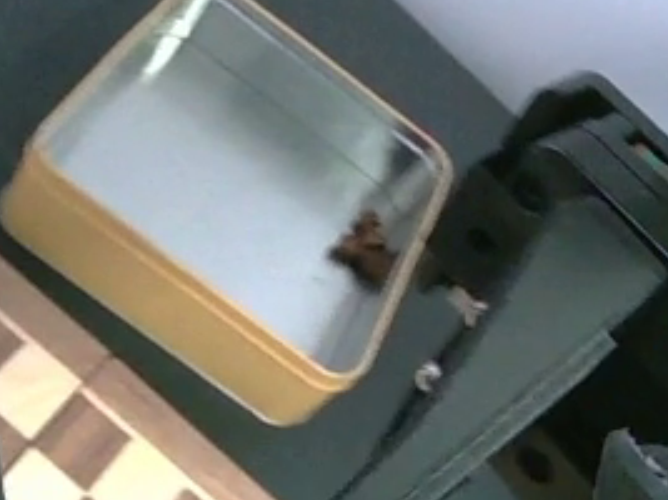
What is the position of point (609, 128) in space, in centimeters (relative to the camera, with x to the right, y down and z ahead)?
(4.7, -2.1, 16.8)

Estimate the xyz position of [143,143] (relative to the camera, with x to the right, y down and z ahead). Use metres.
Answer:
(-0.102, -0.057, 0.520)

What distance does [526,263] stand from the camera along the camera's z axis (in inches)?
5.90

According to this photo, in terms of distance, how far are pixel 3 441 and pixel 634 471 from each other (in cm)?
33.1

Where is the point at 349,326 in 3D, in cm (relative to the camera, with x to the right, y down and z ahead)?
(0.8, 3.9, 52.6)

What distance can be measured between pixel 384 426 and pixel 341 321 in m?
0.058

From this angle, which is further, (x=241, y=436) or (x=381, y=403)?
(x=381, y=403)

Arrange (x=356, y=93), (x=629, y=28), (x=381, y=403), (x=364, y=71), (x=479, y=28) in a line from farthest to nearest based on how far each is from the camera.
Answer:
1. (x=479, y=28)
2. (x=629, y=28)
3. (x=364, y=71)
4. (x=356, y=93)
5. (x=381, y=403)

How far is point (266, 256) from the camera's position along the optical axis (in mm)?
525

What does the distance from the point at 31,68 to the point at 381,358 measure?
0.242 meters

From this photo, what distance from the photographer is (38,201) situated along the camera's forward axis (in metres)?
0.426

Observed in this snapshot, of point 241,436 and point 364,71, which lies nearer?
point 241,436

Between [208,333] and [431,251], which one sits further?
[208,333]

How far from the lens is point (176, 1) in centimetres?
51.2

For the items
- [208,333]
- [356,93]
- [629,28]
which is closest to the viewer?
[208,333]

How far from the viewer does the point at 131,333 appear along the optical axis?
45.9cm

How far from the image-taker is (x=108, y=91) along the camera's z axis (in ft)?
1.714

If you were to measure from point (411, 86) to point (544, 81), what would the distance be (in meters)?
0.140

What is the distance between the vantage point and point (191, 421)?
453mm

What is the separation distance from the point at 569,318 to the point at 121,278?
1.059ft

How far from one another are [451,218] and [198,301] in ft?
0.829

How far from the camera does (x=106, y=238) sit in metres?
0.426

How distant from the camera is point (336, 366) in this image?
1.611ft
